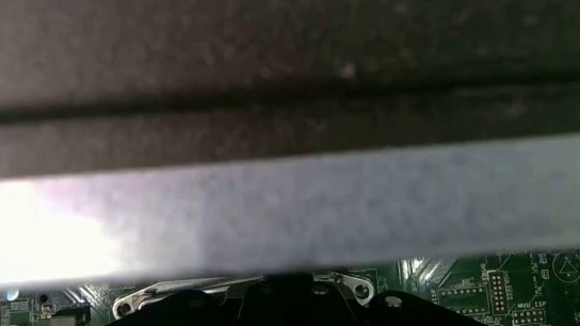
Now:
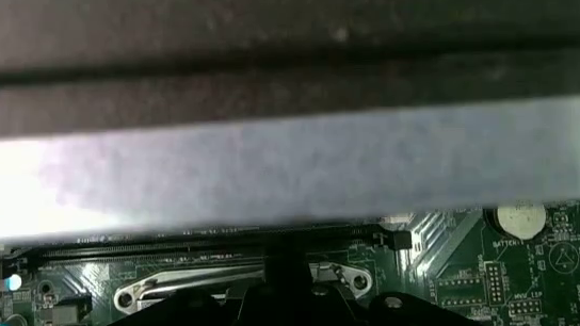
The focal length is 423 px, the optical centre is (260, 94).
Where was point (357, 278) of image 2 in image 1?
[359, 287]
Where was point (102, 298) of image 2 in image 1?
[101, 308]
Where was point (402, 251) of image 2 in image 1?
[404, 261]
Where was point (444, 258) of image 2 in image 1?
[446, 267]
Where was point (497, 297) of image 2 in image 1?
[500, 307]
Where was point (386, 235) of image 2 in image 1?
hidden
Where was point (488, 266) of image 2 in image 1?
[491, 275]
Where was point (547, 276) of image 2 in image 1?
[551, 285]
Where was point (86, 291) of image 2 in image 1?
[85, 301]
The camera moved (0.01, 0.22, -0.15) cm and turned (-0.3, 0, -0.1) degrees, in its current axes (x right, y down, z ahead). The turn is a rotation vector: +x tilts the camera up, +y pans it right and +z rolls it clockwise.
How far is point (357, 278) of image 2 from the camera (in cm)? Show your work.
In image 1: (359, 287)
Lens distortion: small
With the camera's turn undone = (359, 287) rotated by (0.3, 0, 0.1) degrees = (358, 285)
Disparity in y = 285 - 278 = 7 px, too small to triangulate
Depth ≈ 16.9 cm
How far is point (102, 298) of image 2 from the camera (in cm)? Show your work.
In image 1: (101, 308)
Lens distortion: small
With the camera's turn undone = (101, 308) rotated by (0.3, 0, 0.1) degrees = (101, 305)
Disparity in y = 305 - 298 = 7 px, too small to triangulate
Depth ≈ 16.7 cm
